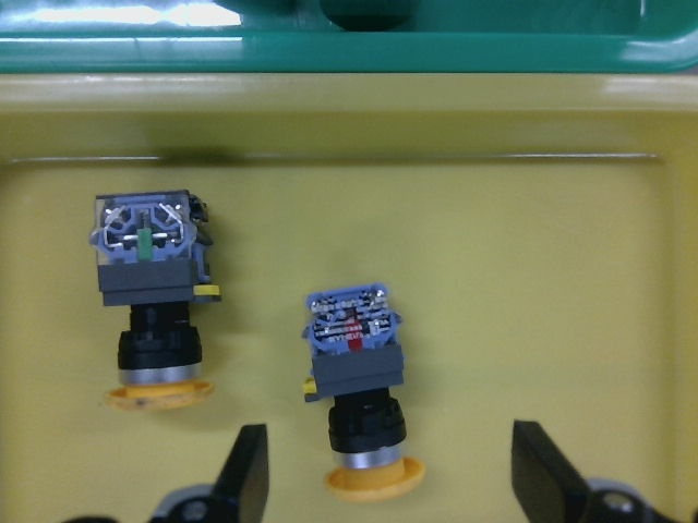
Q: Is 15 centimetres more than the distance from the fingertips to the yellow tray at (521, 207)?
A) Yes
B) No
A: A) Yes
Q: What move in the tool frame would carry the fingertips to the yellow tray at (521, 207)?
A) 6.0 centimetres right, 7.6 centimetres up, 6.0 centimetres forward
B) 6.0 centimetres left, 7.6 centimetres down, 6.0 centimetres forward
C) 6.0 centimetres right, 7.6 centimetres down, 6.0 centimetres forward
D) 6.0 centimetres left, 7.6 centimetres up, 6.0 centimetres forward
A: A) 6.0 centimetres right, 7.6 centimetres up, 6.0 centimetres forward
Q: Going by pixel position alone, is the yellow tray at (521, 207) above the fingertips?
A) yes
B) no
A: A) yes
